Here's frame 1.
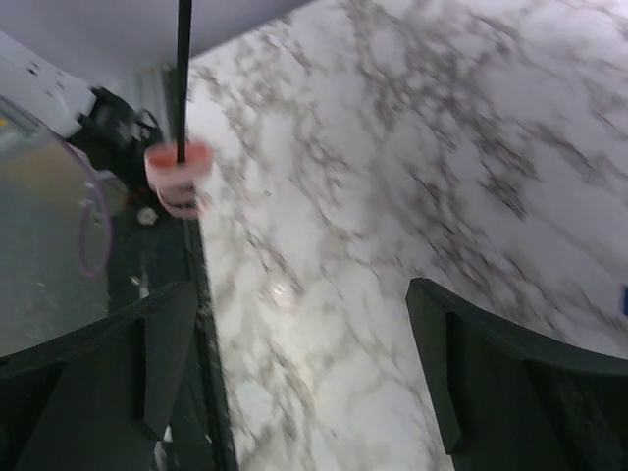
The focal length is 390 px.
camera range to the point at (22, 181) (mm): 724
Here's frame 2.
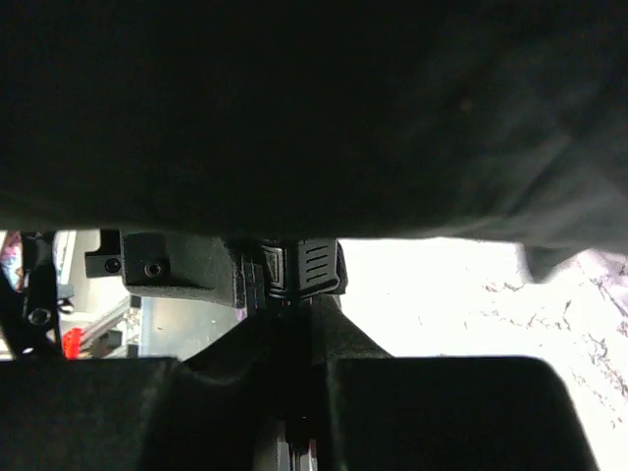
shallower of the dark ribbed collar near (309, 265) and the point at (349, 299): dark ribbed collar near (309, 265)
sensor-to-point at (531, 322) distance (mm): 364
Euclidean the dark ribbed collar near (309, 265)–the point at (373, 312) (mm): 392
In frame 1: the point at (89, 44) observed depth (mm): 709
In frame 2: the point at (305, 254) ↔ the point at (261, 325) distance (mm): 22
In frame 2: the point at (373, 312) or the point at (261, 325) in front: point at (261, 325)
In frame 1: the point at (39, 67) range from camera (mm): 446
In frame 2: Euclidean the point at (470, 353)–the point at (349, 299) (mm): 169
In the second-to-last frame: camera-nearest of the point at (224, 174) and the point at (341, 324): point at (341, 324)
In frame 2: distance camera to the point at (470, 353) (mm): 392
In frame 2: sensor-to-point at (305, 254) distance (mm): 104
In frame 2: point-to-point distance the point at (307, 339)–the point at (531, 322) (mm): 348
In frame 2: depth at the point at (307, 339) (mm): 90
